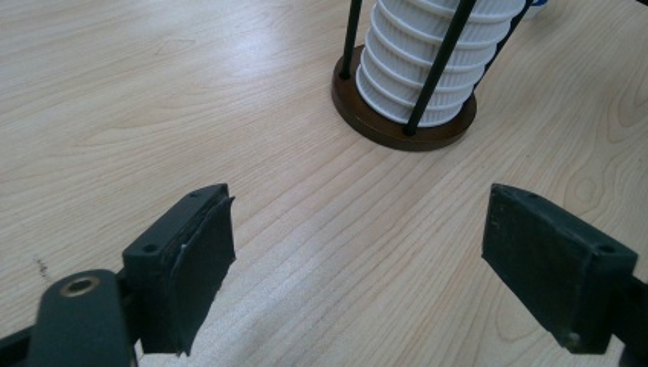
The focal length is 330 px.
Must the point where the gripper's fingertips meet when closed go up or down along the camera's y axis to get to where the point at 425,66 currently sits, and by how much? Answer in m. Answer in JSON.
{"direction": "up", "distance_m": 0.072}

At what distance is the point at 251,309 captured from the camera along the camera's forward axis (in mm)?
156

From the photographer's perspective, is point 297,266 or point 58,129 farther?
point 58,129

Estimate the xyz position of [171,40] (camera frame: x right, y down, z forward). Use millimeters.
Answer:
(-119, -111, 256)

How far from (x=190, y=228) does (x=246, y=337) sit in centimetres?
9.6

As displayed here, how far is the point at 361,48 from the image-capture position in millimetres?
258

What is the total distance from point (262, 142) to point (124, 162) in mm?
80

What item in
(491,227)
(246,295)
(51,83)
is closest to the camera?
(491,227)

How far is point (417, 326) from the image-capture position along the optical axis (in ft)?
0.529

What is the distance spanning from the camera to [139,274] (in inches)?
2.45

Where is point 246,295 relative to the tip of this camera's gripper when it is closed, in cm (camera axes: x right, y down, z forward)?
(-4.7, 4.6, 4.6)

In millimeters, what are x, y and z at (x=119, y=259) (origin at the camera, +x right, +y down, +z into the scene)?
(-100, 37, 161)

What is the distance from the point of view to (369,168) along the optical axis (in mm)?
211

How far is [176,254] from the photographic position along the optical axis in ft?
0.218

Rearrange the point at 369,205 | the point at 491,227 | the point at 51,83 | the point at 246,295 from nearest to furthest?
the point at 491,227
the point at 246,295
the point at 369,205
the point at 51,83

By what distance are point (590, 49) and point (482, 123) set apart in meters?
0.194

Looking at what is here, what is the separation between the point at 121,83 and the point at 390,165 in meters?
0.190

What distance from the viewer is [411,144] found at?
217 millimetres

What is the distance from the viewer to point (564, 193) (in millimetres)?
221

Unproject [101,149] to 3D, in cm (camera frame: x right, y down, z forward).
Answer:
(-13.1, -2.0, 19.4)

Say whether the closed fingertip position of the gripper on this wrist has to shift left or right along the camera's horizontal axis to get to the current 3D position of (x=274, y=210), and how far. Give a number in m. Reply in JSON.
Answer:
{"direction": "left", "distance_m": 0.038}

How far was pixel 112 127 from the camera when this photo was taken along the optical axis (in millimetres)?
203

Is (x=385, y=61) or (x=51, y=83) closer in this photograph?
(x=385, y=61)

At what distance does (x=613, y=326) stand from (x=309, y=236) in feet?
0.436

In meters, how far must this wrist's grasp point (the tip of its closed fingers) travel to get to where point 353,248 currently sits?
0.072

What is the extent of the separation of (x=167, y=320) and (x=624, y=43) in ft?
1.581
